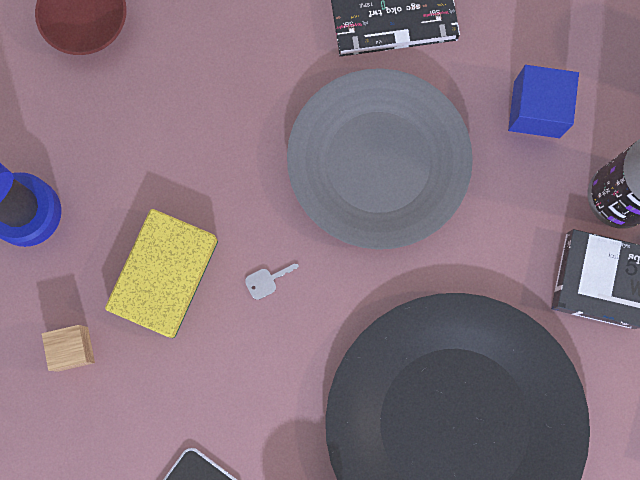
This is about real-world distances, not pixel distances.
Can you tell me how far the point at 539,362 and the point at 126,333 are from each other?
1.339 ft

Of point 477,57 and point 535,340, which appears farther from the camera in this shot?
point 477,57

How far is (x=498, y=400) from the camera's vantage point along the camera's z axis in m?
0.917

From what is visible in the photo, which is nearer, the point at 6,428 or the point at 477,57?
the point at 6,428

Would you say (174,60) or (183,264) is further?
(174,60)

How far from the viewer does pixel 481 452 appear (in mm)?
910

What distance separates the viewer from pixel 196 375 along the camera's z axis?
924 millimetres

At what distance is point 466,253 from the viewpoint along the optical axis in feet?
3.097

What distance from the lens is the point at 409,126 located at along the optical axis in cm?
96.0

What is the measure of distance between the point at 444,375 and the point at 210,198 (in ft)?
0.965

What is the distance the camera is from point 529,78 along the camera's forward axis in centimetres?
91.7

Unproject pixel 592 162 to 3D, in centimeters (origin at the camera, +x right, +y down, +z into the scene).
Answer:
(27.9, -7.9, 95.9)

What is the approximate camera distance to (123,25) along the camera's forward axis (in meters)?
0.953

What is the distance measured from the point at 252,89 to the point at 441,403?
37.2 cm

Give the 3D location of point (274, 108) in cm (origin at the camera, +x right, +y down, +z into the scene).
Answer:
(-4.7, -13.6, 96.6)

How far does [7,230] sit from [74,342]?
0.129 metres

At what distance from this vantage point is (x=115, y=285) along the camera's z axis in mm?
909
